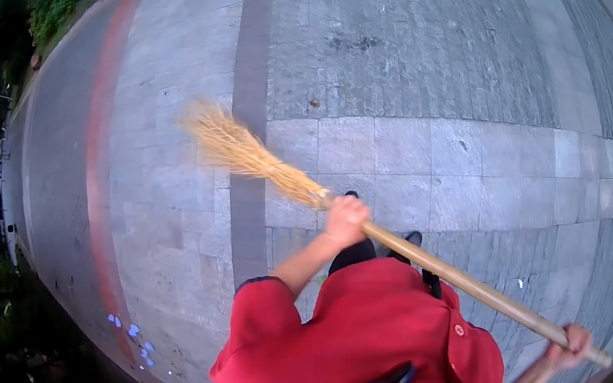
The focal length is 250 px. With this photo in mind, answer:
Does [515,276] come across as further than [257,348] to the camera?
Yes

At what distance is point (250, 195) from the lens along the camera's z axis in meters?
1.457

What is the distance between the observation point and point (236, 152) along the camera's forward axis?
0.838 metres

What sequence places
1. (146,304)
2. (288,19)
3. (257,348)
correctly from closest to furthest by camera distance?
(257,348), (288,19), (146,304)

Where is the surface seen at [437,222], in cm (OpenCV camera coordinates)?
(68.9, 17.2, 117.3)

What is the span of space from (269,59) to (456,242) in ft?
5.025

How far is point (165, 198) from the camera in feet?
5.567

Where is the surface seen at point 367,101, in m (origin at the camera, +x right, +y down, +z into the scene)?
(0.328, -0.478, 1.243)

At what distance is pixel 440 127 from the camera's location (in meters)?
1.161

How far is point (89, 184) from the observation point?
2.174 metres

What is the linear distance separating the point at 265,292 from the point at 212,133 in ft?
2.432

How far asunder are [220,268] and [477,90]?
1.980 meters

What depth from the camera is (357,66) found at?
124.6cm

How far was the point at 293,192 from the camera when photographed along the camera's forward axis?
632 mm

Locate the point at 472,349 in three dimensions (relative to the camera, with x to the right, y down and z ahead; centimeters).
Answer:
(20.5, 19.9, 20.9)

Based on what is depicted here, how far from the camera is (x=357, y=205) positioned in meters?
0.511

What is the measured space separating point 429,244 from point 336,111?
0.872 metres

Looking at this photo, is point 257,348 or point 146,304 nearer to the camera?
point 257,348

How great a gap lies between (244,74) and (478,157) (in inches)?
58.45

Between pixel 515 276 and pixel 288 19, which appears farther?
pixel 288 19

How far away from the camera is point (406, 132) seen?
1.203m

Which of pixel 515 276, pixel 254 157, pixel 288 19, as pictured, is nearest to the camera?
pixel 254 157

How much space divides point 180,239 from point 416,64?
6.424ft
